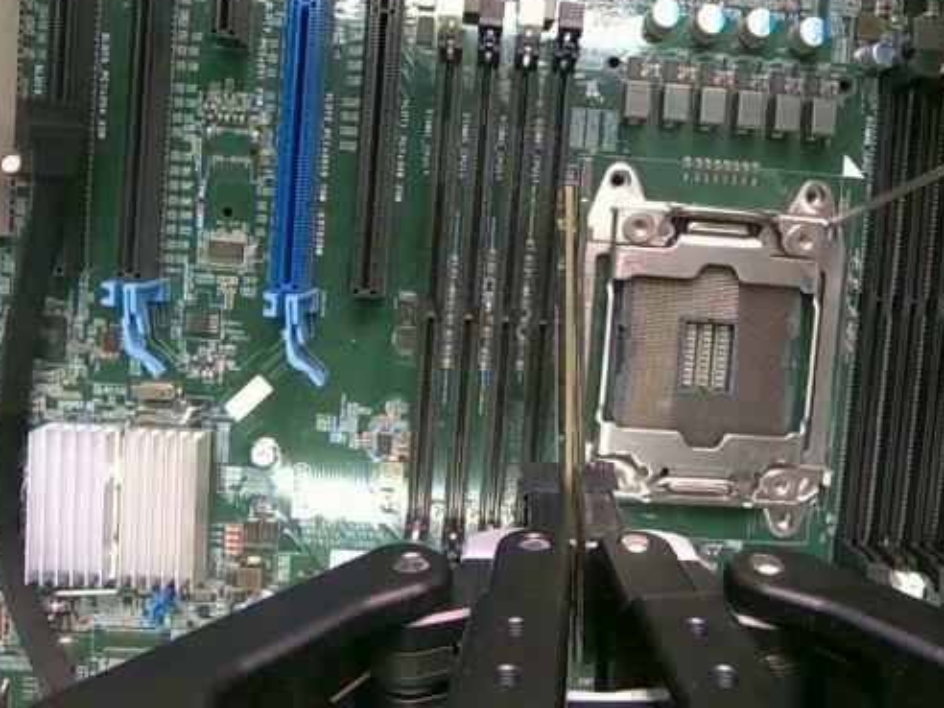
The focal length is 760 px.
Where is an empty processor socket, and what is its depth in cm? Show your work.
Pixel: (707, 344)
Opposite edges: (694, 503), (721, 207)
Span in pixels = √((721 - 694)² + (503 - 207)²) = 297 px
Real span ≈ 8.3 cm
Distance from the camera = focal length × real span / span in pixels = 760 × 8.3 / 297 = 21.2 cm
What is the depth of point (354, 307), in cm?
20.9
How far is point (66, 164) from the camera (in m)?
0.185
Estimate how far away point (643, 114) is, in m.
0.204
